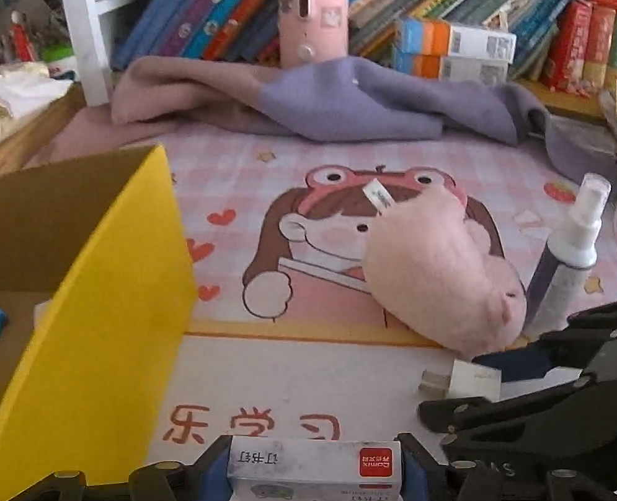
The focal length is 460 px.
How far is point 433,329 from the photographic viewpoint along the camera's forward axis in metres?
0.26

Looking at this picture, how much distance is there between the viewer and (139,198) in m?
0.22

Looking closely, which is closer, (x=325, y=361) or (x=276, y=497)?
(x=276, y=497)

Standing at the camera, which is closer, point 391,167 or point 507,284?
point 507,284

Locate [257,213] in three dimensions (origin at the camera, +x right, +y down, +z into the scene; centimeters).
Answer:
(-4.3, -3.2, 39.0)

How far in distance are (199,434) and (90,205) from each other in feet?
0.51

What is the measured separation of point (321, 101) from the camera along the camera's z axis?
46.0 cm

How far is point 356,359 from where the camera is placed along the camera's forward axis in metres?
0.27

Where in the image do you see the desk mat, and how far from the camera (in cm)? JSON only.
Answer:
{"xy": [318, 395], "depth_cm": 25.2}

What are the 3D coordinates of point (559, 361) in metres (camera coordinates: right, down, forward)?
(0.129, 0.053, 0.207)

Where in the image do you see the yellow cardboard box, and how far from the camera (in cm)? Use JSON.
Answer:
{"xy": [82, 302], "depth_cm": 16.8}

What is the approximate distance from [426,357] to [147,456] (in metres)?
0.17

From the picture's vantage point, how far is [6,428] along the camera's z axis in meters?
0.11

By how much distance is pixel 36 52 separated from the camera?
2.153 feet

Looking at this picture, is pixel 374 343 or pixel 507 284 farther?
pixel 374 343

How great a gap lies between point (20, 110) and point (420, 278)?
434 millimetres

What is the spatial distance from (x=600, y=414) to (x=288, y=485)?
4.01 inches

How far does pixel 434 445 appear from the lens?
0.23 meters

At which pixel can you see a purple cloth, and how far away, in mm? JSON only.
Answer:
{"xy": [380, 104], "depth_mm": 476}

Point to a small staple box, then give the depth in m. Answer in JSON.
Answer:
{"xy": [318, 479], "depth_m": 0.111}

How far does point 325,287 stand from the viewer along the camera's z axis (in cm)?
31.9
